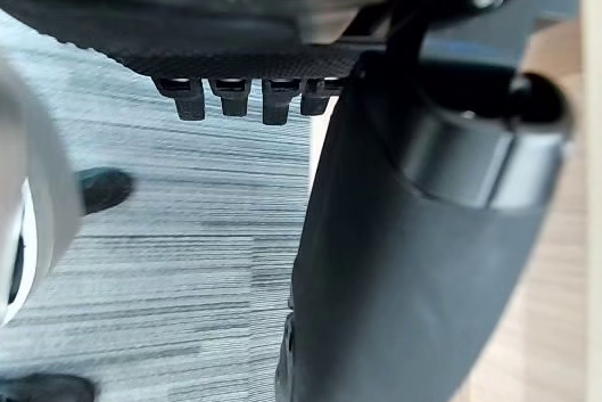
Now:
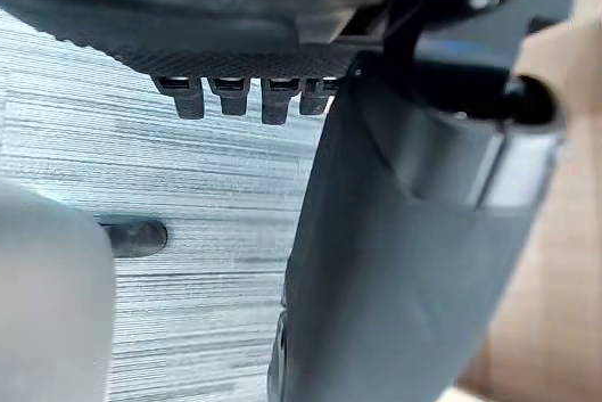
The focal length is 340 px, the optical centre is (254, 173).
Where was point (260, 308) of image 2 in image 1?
[227, 271]
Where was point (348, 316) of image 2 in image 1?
moved
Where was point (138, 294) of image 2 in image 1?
[97, 255]
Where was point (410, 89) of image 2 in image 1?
on the gripper
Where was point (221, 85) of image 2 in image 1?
on the gripper
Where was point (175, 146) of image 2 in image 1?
[136, 103]
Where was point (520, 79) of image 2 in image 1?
on the gripper
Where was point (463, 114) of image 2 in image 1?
on the gripper
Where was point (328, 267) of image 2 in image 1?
on the gripper
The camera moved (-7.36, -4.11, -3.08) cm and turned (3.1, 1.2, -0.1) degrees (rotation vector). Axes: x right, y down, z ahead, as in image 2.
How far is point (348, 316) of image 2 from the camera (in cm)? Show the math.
Match in image 1: it moved, so can't triangulate
Estimated depth ≈ 6.3 cm
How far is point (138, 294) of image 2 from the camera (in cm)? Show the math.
Match in image 1: (97, 255)
Lens distortion: small
Without the rotation = (97, 255) rotated by (-3.1, -1.2, 0.1) degrees = (86, 275)
Shift in x = 86 - 138 = -52 px
Pixels from centre = 86 - 254 = -168 px
Depth = (focal length × move right - pixels from centre × move ahead) / shift = (340 × (-7.36) - (-168) × (-3.08)) / (-52) = (-2502.4 - 517.44) / (-52) = -3019.84 / (-52) = 58.1 cm
